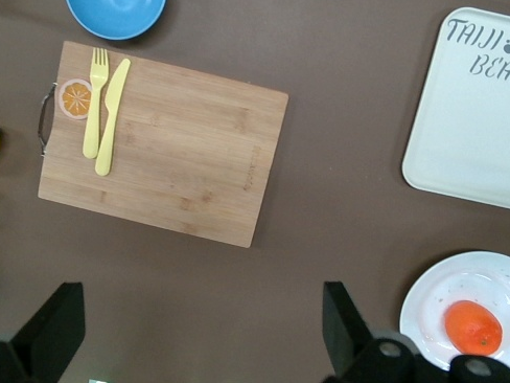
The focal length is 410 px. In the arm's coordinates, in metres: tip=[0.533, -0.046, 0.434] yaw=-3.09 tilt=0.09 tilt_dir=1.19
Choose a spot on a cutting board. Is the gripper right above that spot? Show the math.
Cutting board: pixel (198, 133)
Spot straight below the gripper: (235, 128)
Gap right in the image ≈ -0.053 m
Gap up in the image ≈ -0.005 m
Image right, in the arm's axes = (cos(yaw), sin(yaw)) = (cos(-3.09), sin(-3.09)) = (-0.999, -0.052)
Image up, in the arm's axes = (-sin(yaw), cos(yaw)) = (0.052, -0.999)
Move = gap right × image right + gap up × image up = -0.053 × (-0.999, -0.052) + (-0.005) × (0.052, -0.999) = (0.053, 0.008) m
New position = tip + move = (0.533, -0.046) + (0.053, 0.008) = (0.586, -0.038) m
Length of the move = √(0.053² + 0.008²) = 0.054 m
Lined up (within 0.02 m)? 0.054 ≥ 0.02, so no
